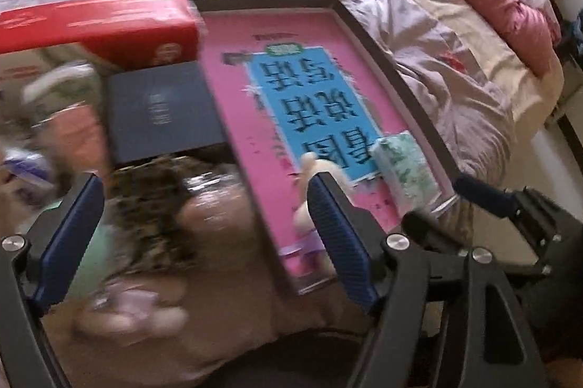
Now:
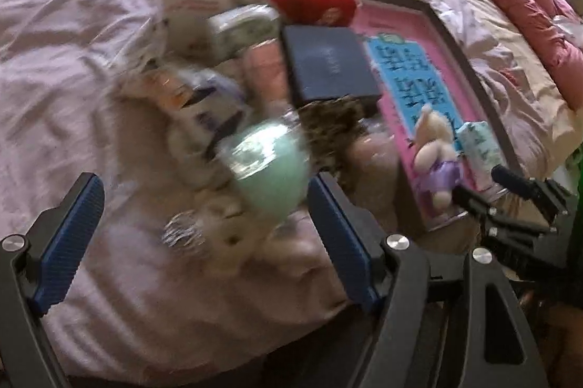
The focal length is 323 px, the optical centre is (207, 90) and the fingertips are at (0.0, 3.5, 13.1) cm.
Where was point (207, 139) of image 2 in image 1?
[29, 213]
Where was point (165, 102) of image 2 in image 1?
out of view
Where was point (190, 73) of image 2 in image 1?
[11, 147]
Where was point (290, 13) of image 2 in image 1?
[116, 61]
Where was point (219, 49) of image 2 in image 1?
[35, 117]
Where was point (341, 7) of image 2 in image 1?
[178, 40]
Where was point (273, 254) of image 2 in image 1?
[91, 328]
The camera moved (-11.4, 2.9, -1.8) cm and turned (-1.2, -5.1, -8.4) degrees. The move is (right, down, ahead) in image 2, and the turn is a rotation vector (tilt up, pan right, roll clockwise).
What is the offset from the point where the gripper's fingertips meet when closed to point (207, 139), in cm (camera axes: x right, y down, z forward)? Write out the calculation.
Same point in image 1: (29, 213)
Lens distortion: too large to triangulate
Depth by eye ≈ 21.3 cm
Right of the camera = (x − centre x) × depth ÷ focal length = (207 − 207) × 21.3 ÷ 323 = 0.0 cm
Down from the camera = (y − centre y) × depth ÷ focal length = (139 − 90) × 21.3 ÷ 323 = 3.2 cm
From the fingertips = (right, down, depth) − fingertips = (0.0, 3.2, 21.3) − (0.0, 3.5, 13.1) = (0.0, -0.3, 8.2) cm
Between the fingers? no
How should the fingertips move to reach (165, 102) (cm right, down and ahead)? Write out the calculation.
Same point in image 1: out of view, so can't triangulate
Depth by eye ≈ 22.2 cm
Right of the camera = (x − centre x) × depth ÷ focal length = (165 − 207) × 22.2 ÷ 323 = -2.9 cm
Down from the camera = (y − centre y) × depth ÷ focal length = (102 − 90) × 22.2 ÷ 323 = 0.8 cm
From the fingertips = (right, down, depth) − fingertips = (-2.9, 0.8, 22.2) − (0.0, 3.5, 13.1) = (-2.9, -2.7, 9.1) cm
Between the fingers? no
